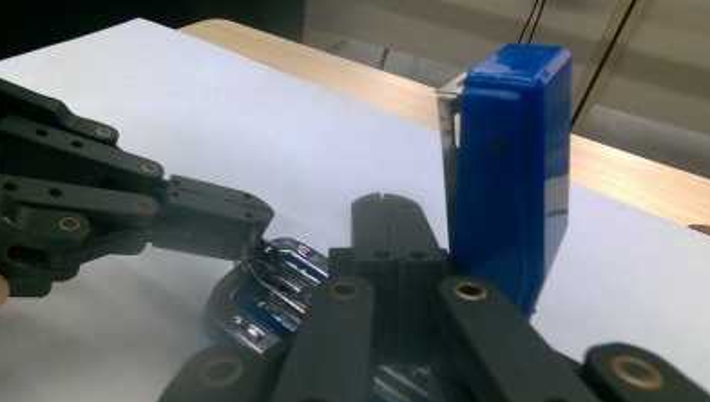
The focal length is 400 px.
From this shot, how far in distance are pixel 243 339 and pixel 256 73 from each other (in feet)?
0.836

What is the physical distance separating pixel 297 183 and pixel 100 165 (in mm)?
119

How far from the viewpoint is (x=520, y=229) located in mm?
75

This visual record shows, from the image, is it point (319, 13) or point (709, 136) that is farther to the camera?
point (319, 13)

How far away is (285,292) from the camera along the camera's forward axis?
0.157 m

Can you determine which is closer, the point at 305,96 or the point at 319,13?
the point at 305,96

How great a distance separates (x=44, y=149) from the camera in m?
0.125

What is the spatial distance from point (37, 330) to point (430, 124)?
0.290 meters

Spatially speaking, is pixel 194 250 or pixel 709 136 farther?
pixel 709 136

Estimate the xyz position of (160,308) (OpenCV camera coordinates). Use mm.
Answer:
(-87, 48, 173)

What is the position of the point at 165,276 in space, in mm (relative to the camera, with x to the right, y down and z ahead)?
(-90, 36, 185)

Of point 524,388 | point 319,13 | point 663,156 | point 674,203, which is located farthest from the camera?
point 319,13

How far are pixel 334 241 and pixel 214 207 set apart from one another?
0.078 meters

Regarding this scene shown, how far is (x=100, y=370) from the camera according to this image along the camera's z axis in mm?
152

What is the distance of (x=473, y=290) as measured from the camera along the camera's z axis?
0.230ft

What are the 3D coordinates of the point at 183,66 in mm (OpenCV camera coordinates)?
(-152, -120, 345)

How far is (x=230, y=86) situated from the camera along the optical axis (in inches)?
12.68

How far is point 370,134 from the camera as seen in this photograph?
0.280 m

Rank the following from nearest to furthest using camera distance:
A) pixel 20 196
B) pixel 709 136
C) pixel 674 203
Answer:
1. pixel 20 196
2. pixel 674 203
3. pixel 709 136

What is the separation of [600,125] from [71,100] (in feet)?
4.589

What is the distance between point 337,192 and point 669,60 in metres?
1.264

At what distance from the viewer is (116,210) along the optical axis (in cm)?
11.7

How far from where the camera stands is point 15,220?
9.9 cm
